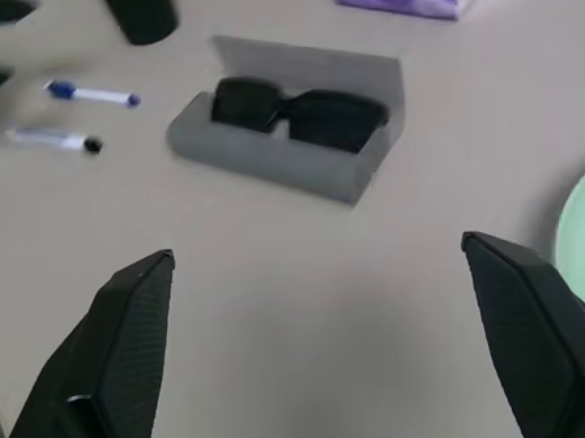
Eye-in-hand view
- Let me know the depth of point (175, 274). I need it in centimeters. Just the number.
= 33.6
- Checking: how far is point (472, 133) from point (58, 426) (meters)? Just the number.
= 0.343
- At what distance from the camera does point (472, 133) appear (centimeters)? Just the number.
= 36.3
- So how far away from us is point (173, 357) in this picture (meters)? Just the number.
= 0.298
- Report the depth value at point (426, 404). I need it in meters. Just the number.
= 0.255
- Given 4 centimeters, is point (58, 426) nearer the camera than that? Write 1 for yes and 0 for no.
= 0
